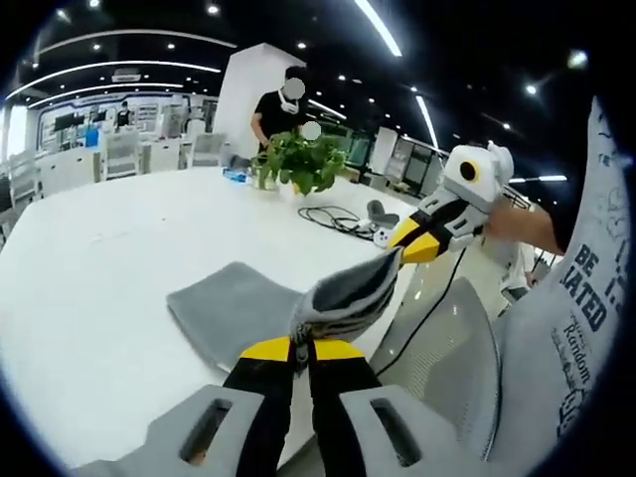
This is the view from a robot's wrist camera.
viewer distance to pixel x=223, y=298:
0.33 m
pixel x=189, y=300 vs pixel x=198, y=161 nearer:
pixel x=189, y=300
estimated depth of pixel x=343, y=356:
0.08 m
camera depth of pixel x=244, y=152:
2.75 m
spatial distance pixel x=284, y=157 to pixel x=244, y=152:
2.38 m
sensor-to-pixel x=409, y=93 distance:
3.06 m
true distance pixel x=343, y=356 to pixel x=189, y=300:
0.31 m
pixel x=284, y=157 camera depth:
0.75 m
